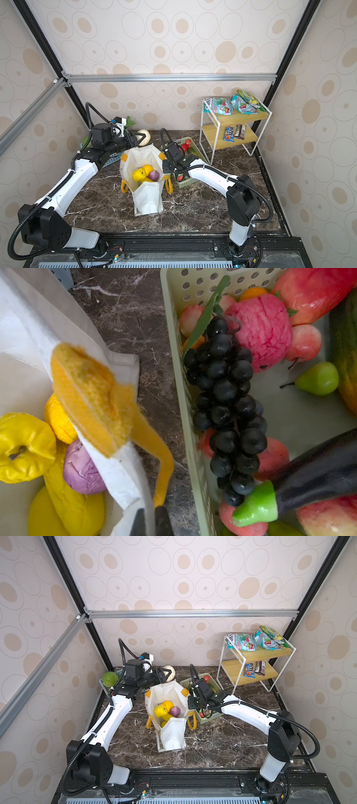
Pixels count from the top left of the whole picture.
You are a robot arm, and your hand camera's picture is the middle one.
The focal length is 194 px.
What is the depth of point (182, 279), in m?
0.20
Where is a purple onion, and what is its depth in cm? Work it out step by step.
Location: (82, 468)
Endpoints: (67, 448), (91, 494)
Apparent span = √((91 - 67)² + (494 - 448)²) = 52 px
Physical span ≈ 4.7 cm
Distance from the camera = focal length · physical span / apparent span = 194 · 4.7 / 52 = 17.5 cm
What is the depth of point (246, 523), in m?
0.16
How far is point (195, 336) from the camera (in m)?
0.17
